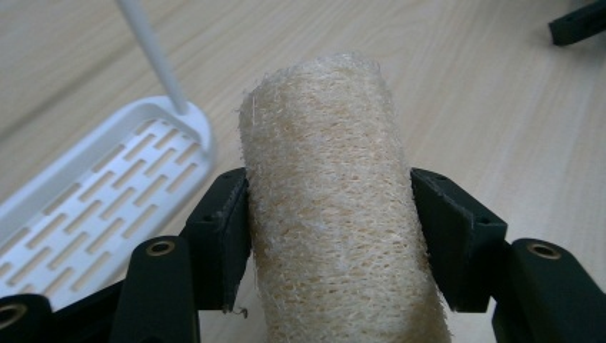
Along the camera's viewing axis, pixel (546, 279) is 5.6 centimetres out.
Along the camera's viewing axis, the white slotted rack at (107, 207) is 16.9 centimetres out.
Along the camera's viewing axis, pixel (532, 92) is 21.6 centimetres out.
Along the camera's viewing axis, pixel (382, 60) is 22.6 centimetres out.
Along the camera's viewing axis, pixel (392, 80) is 21.7 centimetres out.
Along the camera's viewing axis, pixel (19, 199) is 15.6 centimetres out.
